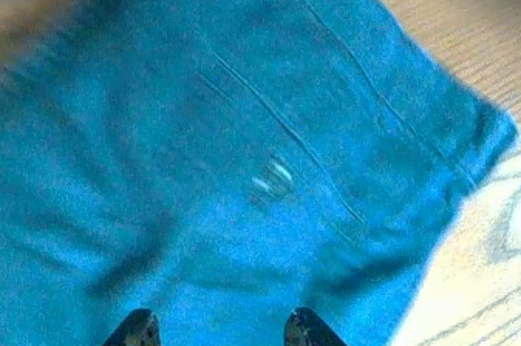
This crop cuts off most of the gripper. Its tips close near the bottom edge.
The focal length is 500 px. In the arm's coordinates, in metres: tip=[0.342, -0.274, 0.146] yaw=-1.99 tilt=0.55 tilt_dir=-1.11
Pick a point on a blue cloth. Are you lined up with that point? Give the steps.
Blue cloth: pixel (187, 156)
Going straight down, the gripper lands at: (103, 212)
Gap right in the picture: about 0.041 m
Gap up in the picture: about 0.026 m
Picture right, in the arm's axes = (cos(yaw), sin(yaw)) = (cos(-1.99), sin(-1.99)) = (-0.407, -0.913)
Picture up, in the arm's axes = (-sin(yaw), cos(yaw)) = (0.913, -0.407)
Move = gap right * picture right + gap up * picture up = 0.041 * (-0.407, -0.913) + 0.026 * (0.913, -0.407) = (0.007, -0.048) m
Target = tip + move = (0.342, -0.274) + (0.007, -0.048) = (0.349, -0.322) m
Distance to move = sqrt(0.007^2 + (-0.048)^2) = 0.049 m
Lined up (within 0.02 m)? 0.049 >= 0.02, so no
